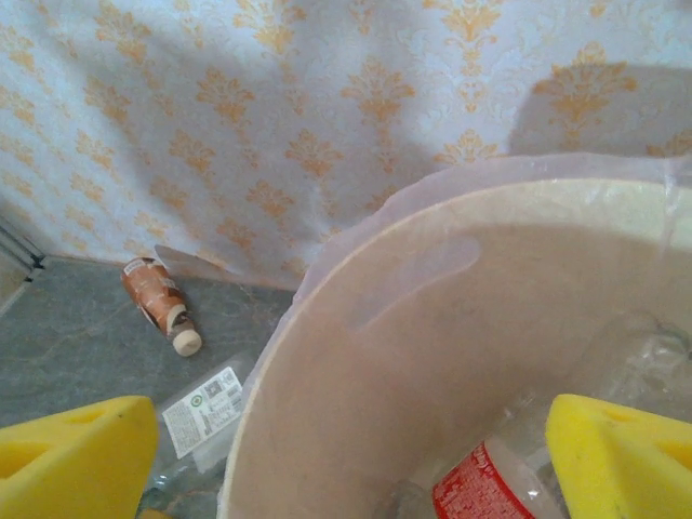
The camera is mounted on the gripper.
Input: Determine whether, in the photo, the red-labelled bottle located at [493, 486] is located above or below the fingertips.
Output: below
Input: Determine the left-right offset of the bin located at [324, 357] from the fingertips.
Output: 12 millimetres to the left
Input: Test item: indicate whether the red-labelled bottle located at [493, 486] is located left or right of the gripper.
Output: right
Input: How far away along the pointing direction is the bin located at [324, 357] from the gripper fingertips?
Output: about 89 millimetres
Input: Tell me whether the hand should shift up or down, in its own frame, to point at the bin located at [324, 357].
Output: down
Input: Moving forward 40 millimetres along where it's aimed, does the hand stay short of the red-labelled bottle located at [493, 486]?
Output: yes
